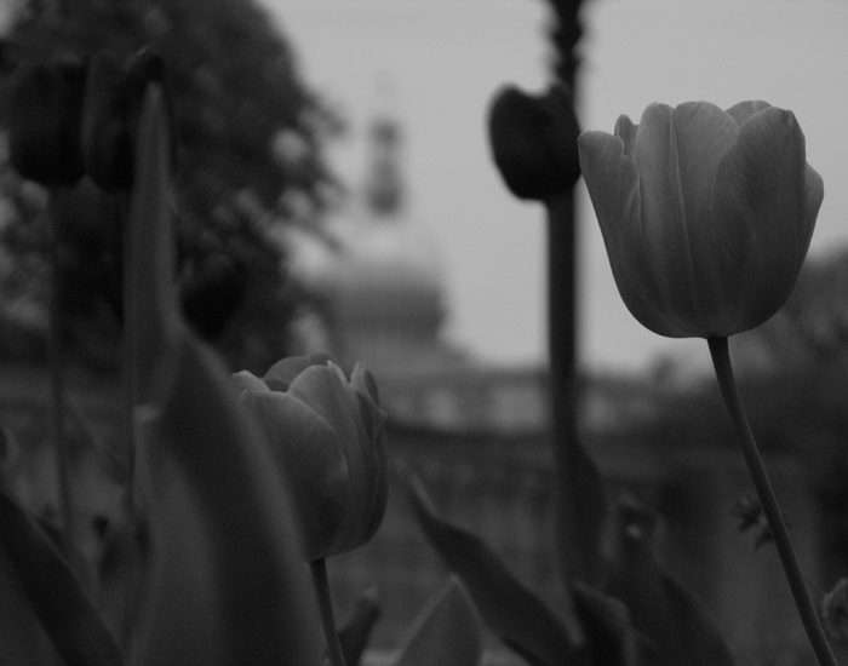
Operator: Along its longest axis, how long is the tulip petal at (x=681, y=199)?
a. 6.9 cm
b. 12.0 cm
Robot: a
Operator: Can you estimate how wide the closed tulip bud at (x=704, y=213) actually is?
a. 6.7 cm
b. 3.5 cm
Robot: a
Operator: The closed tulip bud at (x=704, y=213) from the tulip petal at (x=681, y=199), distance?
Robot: 0.9 cm.
